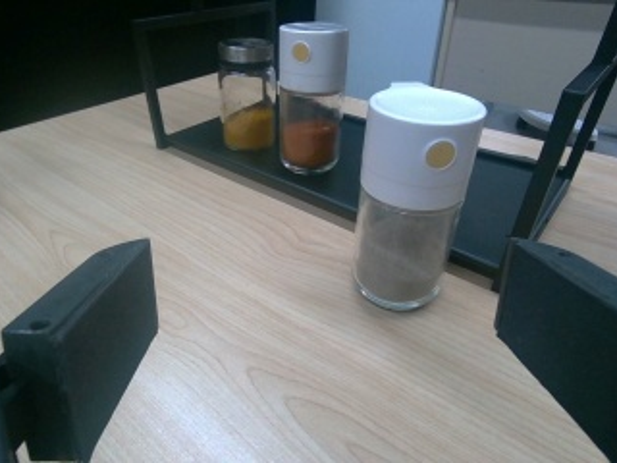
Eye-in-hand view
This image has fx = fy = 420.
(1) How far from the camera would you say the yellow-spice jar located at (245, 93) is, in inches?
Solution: The camera is 17.4 inches from the yellow-spice jar located at (245, 93).
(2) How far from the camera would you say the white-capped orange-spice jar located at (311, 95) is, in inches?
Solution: The camera is 14.9 inches from the white-capped orange-spice jar located at (311, 95).
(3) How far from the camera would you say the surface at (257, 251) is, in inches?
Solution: The camera is 13.2 inches from the surface at (257, 251).
